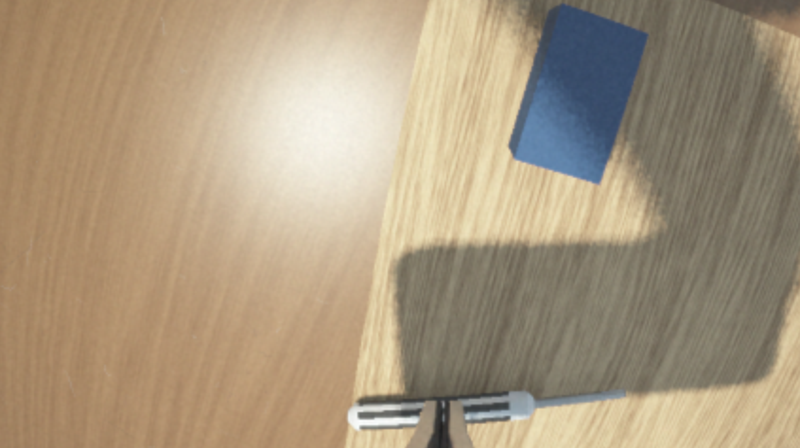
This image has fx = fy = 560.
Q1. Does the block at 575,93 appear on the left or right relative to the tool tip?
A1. Right

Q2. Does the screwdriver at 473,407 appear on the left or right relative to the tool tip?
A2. Right

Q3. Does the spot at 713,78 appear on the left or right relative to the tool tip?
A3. Right

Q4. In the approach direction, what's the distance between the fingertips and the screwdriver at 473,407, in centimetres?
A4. 3.4 cm

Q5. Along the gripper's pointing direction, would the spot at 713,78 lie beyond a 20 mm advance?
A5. Yes

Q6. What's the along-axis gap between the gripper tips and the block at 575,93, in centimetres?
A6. 1.3 cm

